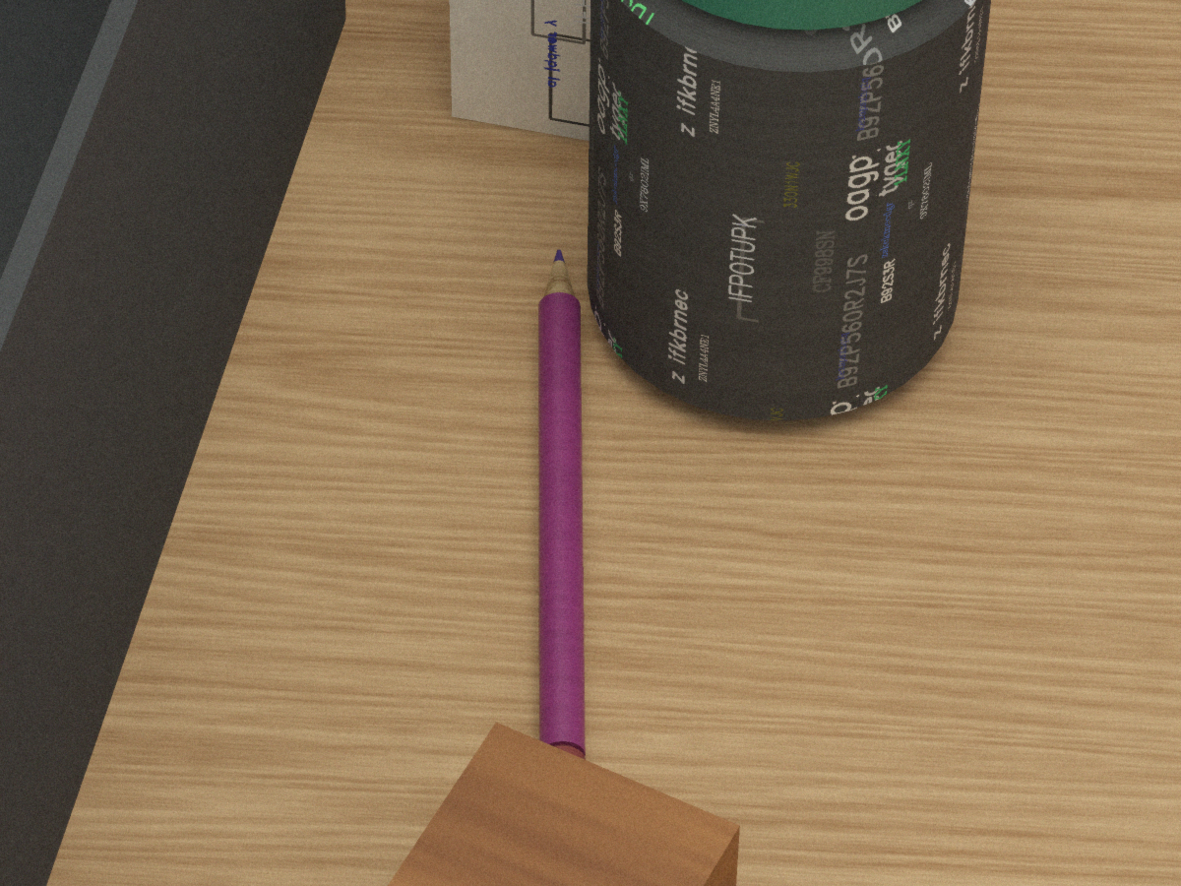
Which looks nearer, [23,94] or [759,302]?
[759,302]

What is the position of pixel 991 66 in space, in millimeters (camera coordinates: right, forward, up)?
(79, 846, 74)

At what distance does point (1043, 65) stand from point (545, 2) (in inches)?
4.17

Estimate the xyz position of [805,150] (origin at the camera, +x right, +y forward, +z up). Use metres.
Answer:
(0.036, 0.725, 0.049)

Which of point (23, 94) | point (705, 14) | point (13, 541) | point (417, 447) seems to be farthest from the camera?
point (23, 94)

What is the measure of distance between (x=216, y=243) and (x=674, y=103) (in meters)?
0.094

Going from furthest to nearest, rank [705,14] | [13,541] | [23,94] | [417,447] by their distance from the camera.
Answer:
[23,94] → [417,447] → [705,14] → [13,541]

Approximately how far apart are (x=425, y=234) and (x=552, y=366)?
47 millimetres

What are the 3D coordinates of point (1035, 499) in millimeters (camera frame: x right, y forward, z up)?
(80, 774, -10)

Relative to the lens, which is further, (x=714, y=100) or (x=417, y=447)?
(x=417, y=447)

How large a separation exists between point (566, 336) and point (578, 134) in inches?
2.26

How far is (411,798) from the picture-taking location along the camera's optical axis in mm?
730

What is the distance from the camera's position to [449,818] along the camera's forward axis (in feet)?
2.214

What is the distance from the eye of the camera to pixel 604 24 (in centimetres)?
73.3

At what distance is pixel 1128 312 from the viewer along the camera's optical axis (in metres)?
0.804

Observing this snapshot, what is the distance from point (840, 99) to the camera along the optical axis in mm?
717

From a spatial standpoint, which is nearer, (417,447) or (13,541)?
(13,541)

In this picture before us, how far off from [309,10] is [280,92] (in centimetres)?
2.2

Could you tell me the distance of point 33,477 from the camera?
667 mm

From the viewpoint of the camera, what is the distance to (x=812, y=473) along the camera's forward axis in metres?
0.778

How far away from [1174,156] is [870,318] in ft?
0.323

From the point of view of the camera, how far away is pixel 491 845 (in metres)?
0.672

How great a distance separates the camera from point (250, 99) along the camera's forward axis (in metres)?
0.778
